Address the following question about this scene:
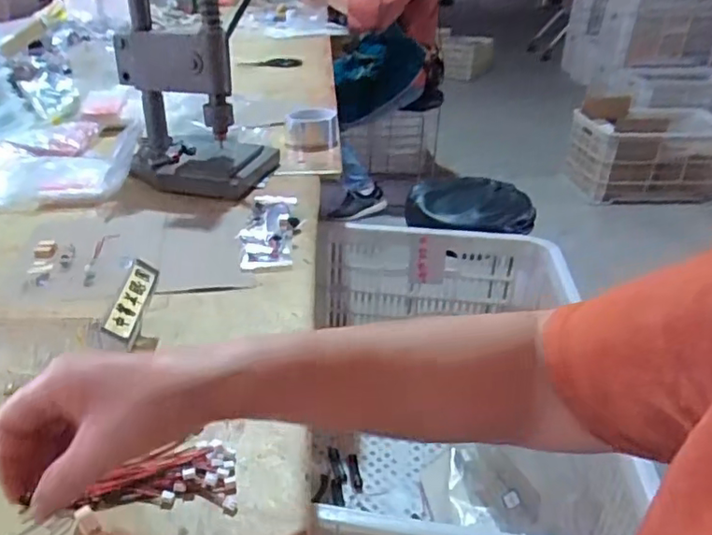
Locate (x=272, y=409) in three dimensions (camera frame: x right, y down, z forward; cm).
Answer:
(-4.9, 8.2, 33.5)

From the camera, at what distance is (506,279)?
1031 millimetres

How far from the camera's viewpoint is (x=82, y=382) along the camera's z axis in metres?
0.299

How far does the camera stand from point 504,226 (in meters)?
1.531

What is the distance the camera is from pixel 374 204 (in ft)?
8.918

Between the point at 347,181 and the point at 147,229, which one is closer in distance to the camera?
the point at 147,229

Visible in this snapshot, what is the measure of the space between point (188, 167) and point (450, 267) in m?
0.463

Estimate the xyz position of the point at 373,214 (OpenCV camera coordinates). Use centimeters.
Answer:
(7.2, -23.7, 271.7)

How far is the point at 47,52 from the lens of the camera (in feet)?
5.075

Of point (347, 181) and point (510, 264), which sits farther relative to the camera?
point (347, 181)

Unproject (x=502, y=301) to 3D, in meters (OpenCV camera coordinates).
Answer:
(0.245, 0.059, 1.038)

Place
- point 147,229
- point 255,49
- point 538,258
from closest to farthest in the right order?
point 147,229
point 538,258
point 255,49

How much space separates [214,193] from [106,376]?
57.2cm

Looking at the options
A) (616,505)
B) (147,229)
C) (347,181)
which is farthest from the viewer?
(347,181)

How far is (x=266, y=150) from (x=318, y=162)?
0.314ft

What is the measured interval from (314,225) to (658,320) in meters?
0.515

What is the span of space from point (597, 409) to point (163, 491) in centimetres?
27.9

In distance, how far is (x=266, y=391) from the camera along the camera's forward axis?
0.326m

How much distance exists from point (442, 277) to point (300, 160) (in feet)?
1.039

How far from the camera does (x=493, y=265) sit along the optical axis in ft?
3.362

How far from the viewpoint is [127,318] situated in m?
0.472

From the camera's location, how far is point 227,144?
0.936 metres
